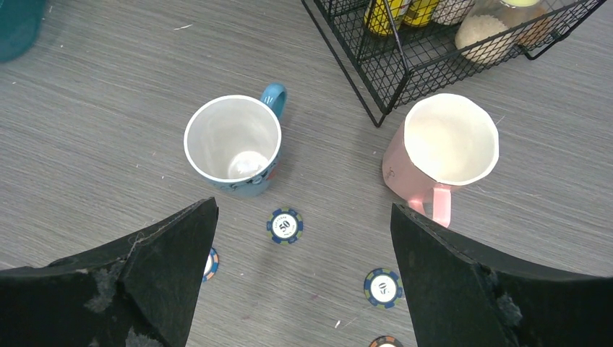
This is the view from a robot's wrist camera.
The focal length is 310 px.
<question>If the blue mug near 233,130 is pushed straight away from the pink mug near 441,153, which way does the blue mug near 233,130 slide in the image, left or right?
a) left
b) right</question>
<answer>a</answer>
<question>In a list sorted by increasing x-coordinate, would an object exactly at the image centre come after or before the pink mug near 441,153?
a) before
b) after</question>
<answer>a</answer>
